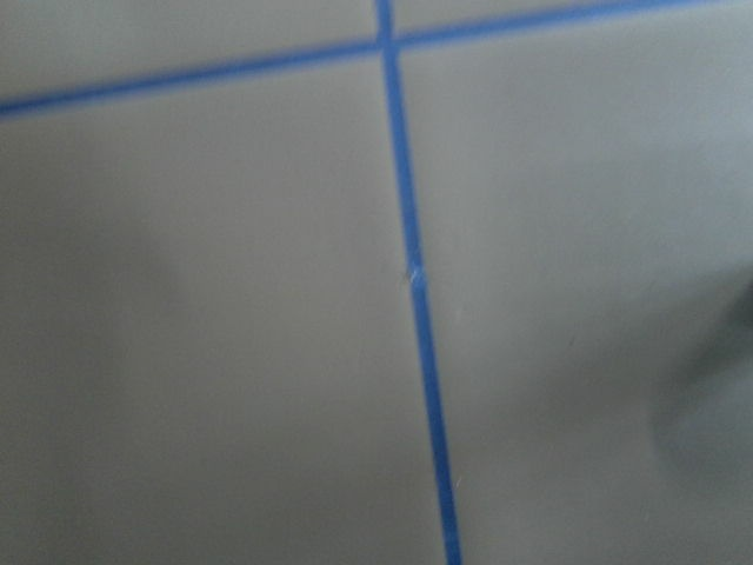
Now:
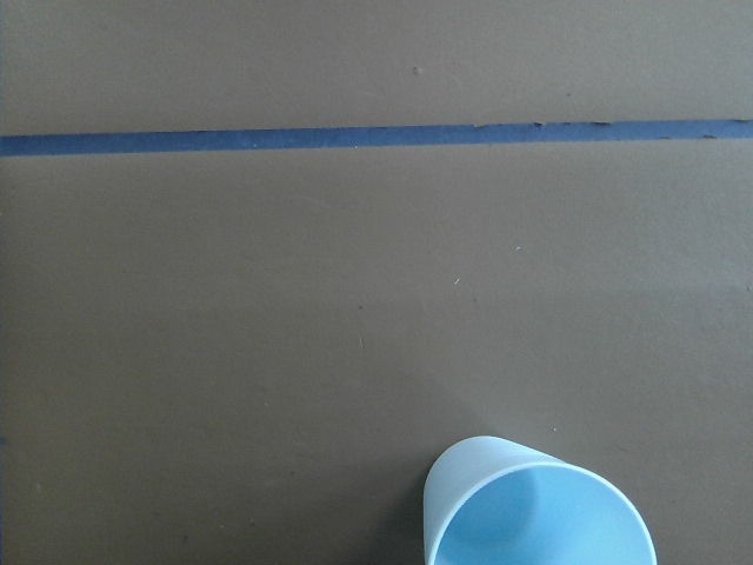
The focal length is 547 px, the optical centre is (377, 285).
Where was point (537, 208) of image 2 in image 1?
out of view
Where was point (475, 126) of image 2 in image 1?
out of view
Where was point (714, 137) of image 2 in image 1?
out of view
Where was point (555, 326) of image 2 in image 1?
out of view
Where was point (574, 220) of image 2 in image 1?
out of view
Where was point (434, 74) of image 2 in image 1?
out of view
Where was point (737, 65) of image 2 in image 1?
out of view
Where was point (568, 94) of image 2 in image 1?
out of view
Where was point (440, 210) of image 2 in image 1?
out of view
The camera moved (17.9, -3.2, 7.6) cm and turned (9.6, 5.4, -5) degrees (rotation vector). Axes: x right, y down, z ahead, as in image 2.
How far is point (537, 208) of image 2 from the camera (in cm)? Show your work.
Same point in image 1: out of view, so can't triangulate
Depth by eye ~ 27.4 cm
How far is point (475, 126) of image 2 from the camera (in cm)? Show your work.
Same point in image 1: out of view, so can't triangulate
Depth by eye ~ 27.5 cm
